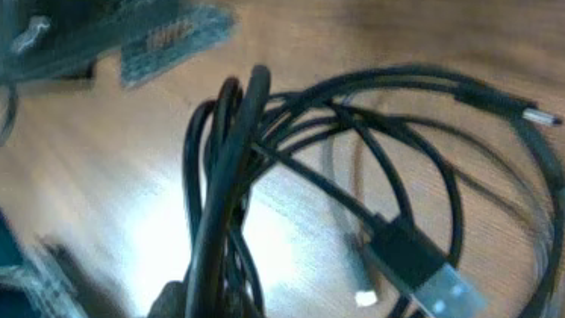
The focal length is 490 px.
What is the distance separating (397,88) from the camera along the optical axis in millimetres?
295

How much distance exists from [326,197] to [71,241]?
1.124 feet

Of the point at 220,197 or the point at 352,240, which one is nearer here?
the point at 220,197

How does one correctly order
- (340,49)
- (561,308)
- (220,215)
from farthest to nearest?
(340,49), (561,308), (220,215)

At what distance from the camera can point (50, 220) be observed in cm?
57.1

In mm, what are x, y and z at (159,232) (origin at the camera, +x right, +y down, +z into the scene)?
(-108, 64, 426)

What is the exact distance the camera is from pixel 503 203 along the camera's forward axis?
253 mm

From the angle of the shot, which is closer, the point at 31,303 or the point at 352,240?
the point at 352,240

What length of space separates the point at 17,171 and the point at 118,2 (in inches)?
22.92

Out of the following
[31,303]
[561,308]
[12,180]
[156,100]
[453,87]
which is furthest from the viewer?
[12,180]

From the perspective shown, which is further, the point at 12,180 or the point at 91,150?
the point at 12,180

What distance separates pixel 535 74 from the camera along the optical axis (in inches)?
9.82

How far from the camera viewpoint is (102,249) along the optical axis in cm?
48.6

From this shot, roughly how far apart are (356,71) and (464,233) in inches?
4.46

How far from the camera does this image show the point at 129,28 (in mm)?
185

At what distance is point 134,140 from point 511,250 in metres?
0.34

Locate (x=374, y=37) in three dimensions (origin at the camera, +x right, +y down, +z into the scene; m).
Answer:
(0.056, -0.075, 0.309)

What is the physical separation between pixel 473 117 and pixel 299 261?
0.451ft

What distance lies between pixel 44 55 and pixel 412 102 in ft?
0.65

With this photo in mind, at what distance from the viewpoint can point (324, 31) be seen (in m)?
0.33

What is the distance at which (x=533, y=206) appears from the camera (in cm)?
24.5

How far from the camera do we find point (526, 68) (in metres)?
0.25

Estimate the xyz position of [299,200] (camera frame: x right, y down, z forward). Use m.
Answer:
(0.010, 0.027, 0.332)
